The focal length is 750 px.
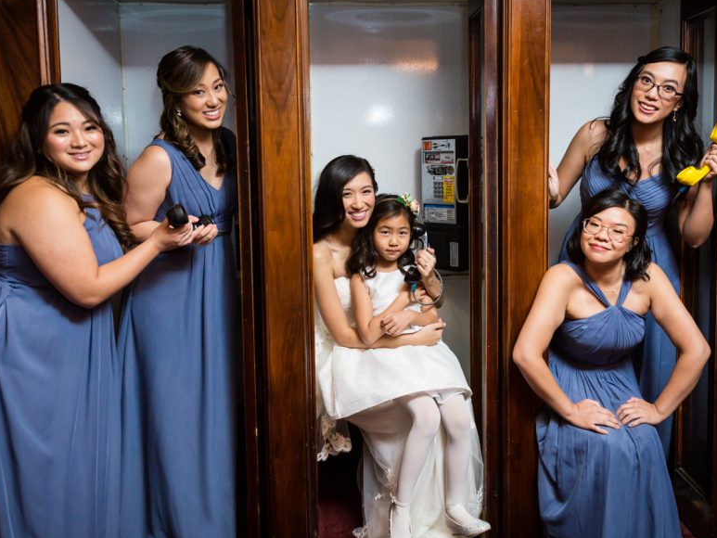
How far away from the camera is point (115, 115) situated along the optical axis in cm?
282

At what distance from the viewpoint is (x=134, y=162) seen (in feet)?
8.34

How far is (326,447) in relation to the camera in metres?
2.86

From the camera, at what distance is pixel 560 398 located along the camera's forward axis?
249cm

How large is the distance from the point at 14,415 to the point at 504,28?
1931 mm

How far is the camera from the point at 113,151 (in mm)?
2432

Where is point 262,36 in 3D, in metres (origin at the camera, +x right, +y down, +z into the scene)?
(-0.31, -0.75, 2.43)

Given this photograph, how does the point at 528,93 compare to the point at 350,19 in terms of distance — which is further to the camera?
the point at 350,19

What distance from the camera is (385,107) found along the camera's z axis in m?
3.34

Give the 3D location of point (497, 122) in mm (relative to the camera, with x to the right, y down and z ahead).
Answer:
(468, -491, 2538)

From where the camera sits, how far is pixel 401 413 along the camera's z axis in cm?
269

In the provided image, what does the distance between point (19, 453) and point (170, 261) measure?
0.80 meters

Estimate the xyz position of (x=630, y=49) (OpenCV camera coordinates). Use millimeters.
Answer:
(1148, -927, 3197)

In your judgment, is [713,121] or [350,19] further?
[350,19]

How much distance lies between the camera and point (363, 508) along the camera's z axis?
9.63 feet

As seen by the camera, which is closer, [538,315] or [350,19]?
[538,315]

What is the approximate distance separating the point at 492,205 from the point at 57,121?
1.41 m

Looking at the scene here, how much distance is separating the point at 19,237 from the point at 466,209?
5.58ft

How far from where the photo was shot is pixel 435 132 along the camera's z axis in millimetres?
3335

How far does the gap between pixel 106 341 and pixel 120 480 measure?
47 centimetres

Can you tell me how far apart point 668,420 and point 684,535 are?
427mm
